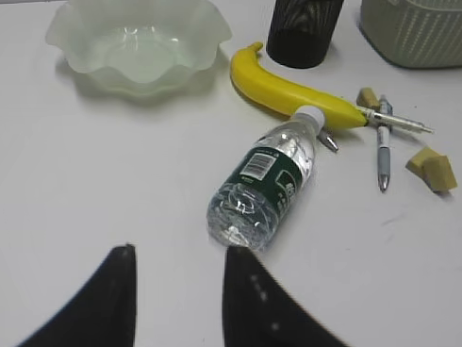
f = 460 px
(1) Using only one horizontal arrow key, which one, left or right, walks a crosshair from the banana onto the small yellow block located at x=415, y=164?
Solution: right
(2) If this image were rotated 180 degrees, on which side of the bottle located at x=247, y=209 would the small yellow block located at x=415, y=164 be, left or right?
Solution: left
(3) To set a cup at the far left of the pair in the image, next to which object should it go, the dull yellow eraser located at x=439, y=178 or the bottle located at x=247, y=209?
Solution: the bottle
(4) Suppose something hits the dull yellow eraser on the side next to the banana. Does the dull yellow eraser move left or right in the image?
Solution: right
